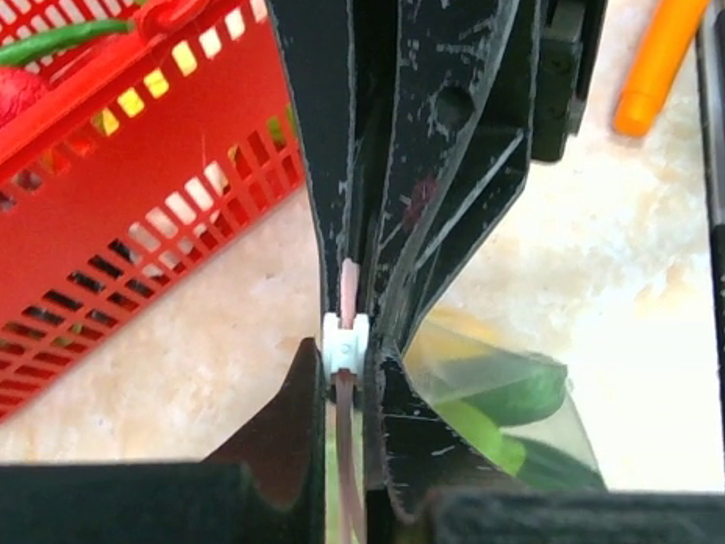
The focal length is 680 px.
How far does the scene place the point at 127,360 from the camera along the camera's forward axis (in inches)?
19.46

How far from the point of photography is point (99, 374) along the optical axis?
494 mm

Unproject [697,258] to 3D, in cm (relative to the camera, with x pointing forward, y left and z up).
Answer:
(45.2, -22.3, 0.9)

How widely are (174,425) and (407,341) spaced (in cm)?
33.9

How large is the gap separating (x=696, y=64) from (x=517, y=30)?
448 mm

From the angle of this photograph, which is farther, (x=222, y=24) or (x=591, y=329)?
(x=591, y=329)

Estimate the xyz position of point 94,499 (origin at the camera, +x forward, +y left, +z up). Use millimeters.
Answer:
(32, 13, -11)

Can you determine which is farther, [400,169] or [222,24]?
[222,24]

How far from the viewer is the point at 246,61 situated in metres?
0.357

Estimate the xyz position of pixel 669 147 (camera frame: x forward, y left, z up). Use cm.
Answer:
(48.4, -22.0, 8.9)

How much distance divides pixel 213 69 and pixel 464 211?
0.212 metres

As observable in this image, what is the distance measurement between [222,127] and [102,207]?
8.1cm

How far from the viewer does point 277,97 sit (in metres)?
0.403

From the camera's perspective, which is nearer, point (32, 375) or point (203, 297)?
point (32, 375)

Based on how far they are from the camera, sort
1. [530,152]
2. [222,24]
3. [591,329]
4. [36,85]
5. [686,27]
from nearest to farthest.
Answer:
[530,152], [222,24], [591,329], [686,27], [36,85]

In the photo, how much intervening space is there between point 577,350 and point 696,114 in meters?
0.200

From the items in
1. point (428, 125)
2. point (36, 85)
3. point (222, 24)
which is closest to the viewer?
point (428, 125)

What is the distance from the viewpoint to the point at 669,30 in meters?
0.484

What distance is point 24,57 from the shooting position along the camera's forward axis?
550 millimetres

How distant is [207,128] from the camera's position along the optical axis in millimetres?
380

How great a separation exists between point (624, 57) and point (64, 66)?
0.461 m

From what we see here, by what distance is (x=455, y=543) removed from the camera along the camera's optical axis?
0.106ft

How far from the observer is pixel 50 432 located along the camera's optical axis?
1.587ft
